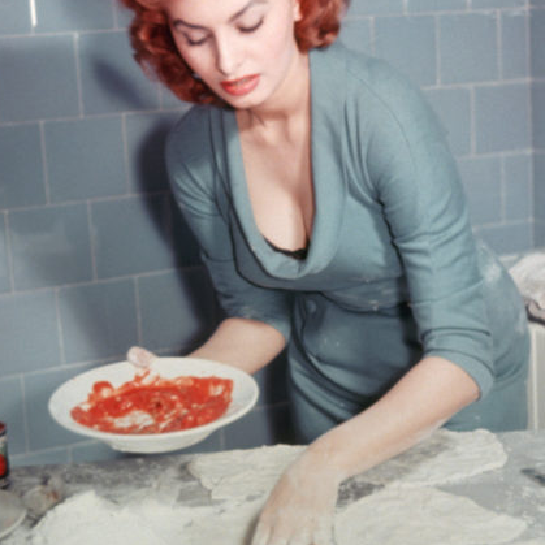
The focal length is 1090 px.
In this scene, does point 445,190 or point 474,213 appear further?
point 474,213

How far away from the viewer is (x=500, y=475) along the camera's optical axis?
142 cm

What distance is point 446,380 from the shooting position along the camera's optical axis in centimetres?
149

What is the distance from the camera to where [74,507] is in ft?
4.50

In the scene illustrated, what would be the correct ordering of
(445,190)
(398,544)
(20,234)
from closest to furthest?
(398,544) → (445,190) → (20,234)

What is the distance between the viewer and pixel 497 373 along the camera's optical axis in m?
1.83

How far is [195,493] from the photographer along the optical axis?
1.43 m

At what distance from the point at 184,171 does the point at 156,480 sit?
523mm

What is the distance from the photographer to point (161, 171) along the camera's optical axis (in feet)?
8.13

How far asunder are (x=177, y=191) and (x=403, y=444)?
1.93 ft

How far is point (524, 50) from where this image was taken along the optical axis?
8.95 feet

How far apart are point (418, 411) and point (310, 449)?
160mm

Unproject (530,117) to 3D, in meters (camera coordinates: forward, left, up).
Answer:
(2.77, -0.66, 0.40)

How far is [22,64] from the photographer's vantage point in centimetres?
232

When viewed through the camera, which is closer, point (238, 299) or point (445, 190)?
point (445, 190)

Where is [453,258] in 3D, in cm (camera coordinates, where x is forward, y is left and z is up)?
(152, -25, 2)

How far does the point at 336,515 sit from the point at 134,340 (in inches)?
49.7

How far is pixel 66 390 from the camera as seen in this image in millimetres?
1497

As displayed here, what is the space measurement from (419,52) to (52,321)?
3.51 ft

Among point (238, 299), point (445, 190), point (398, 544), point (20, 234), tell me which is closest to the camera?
point (398, 544)

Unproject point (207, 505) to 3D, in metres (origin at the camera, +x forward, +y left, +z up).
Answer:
(1.40, 0.08, -0.29)

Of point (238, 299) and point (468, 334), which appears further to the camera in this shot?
point (238, 299)

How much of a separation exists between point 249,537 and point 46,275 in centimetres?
126
